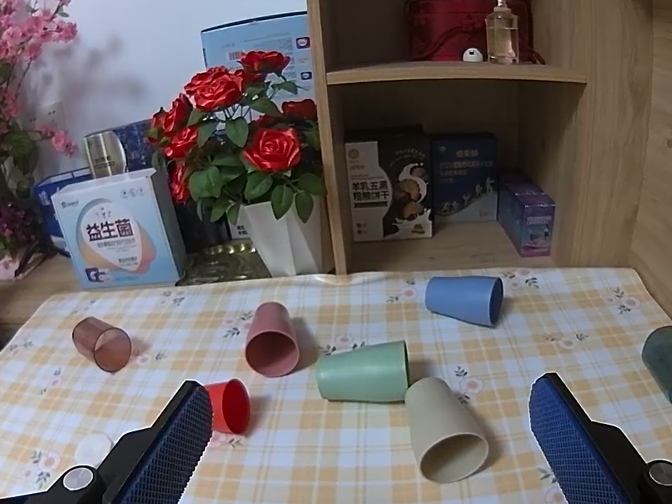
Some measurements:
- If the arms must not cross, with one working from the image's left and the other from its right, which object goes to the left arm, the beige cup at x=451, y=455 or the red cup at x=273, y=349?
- the red cup
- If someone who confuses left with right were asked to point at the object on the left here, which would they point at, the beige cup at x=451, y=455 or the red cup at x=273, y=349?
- the beige cup
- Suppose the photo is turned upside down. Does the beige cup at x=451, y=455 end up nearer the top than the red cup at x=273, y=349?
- yes
